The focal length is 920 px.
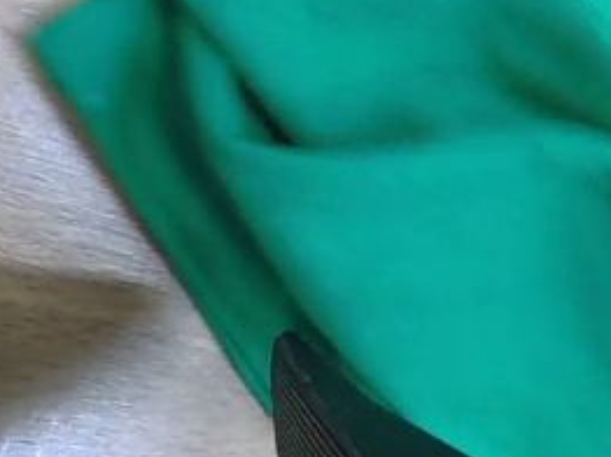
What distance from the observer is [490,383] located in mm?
189

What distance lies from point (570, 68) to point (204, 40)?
0.068 meters

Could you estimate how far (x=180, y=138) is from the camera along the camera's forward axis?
0.513ft

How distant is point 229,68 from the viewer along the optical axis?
0.513 ft

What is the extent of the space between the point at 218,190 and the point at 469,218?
48mm

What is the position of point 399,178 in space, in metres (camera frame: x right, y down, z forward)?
(0.016, -0.009, 0.166)

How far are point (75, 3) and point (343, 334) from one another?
0.075m

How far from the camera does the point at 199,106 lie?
15.4 cm

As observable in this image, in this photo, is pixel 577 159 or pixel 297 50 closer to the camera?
pixel 297 50

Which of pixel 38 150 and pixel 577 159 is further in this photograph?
pixel 577 159

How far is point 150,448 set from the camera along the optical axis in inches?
6.66

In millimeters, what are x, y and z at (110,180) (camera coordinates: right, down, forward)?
(-34, -8, 156)

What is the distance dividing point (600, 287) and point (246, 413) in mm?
76

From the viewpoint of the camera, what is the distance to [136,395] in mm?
166

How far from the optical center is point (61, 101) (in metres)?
0.149

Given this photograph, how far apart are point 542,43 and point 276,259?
0.062m

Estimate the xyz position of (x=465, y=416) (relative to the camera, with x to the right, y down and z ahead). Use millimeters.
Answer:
(31, 37, 188)

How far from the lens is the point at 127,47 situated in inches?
5.90

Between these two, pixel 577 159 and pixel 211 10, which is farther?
pixel 577 159

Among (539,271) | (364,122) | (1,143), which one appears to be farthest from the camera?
(539,271)

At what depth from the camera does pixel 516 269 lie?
0.184 m

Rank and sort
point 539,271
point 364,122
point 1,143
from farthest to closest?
point 539,271 → point 364,122 → point 1,143
